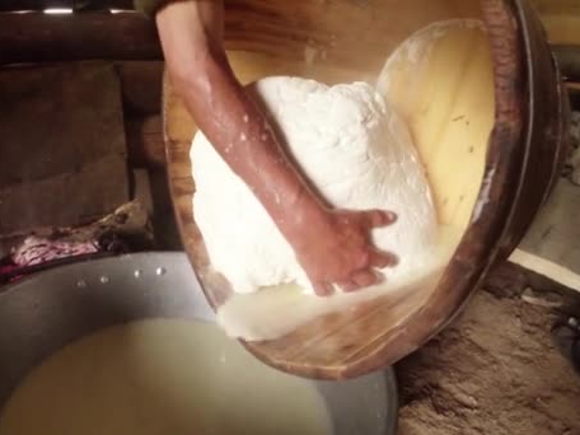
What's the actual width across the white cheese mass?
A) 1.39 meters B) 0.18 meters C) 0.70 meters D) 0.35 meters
D
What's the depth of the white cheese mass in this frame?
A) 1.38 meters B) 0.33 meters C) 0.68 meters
A
